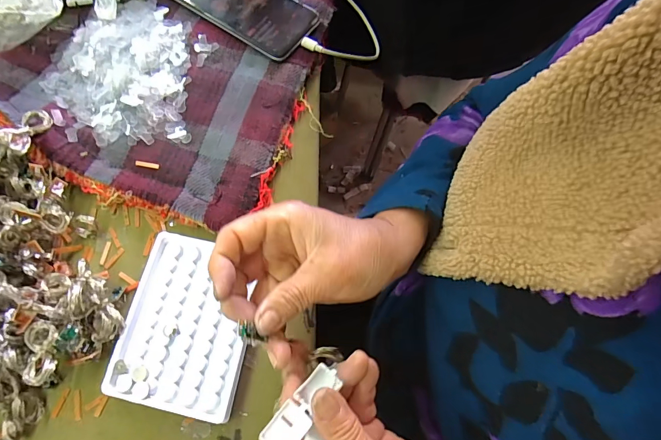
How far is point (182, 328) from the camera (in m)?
0.29
